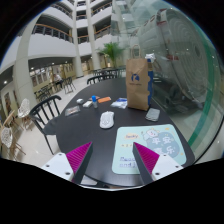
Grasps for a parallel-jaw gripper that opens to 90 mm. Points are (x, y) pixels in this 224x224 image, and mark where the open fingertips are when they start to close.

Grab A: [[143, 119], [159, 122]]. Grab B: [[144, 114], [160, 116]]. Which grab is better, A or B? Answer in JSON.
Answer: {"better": "B", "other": "slips"}

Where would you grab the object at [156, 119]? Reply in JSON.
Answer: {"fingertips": [[145, 114], [160, 114]]}

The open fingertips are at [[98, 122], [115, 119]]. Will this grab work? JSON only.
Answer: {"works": true}

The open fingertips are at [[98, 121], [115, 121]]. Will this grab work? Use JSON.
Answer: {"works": true}

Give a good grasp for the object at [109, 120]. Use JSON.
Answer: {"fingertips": [[98, 121], [115, 120]]}

